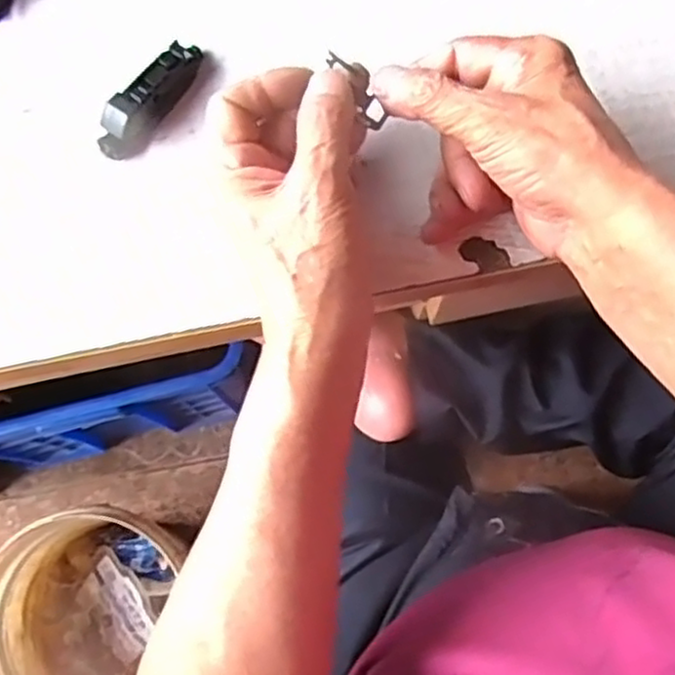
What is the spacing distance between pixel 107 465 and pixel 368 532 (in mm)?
697

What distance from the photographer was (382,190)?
0.40 m

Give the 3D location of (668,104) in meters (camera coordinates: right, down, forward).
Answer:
(0.188, -0.132, 0.411)

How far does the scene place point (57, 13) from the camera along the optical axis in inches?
16.72

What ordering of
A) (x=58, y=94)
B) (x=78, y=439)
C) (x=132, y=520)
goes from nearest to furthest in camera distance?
(x=58, y=94), (x=132, y=520), (x=78, y=439)

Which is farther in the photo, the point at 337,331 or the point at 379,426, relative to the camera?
the point at 379,426

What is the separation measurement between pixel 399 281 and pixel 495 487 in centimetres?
78.4

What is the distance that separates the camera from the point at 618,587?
1.106 feet

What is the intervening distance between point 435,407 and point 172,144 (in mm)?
269

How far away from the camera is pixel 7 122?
40.9cm

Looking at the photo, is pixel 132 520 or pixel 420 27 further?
pixel 132 520

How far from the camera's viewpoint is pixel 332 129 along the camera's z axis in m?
0.31

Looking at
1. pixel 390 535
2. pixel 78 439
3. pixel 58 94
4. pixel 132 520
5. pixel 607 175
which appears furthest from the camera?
pixel 78 439

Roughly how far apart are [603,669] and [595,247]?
0.18 m

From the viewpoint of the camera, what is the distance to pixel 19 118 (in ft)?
1.34

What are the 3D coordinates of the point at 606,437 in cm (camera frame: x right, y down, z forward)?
(21.0, 7.8, 56.6)

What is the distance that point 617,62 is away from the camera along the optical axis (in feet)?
1.37

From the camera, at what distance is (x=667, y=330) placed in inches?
12.44

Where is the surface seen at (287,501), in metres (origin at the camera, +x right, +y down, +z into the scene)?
(-0.022, 0.072, 0.318)

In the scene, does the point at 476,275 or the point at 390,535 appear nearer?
the point at 476,275

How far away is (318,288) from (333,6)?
215 millimetres

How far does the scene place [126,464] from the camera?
3.639 feet

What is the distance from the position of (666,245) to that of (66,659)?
100.3 centimetres
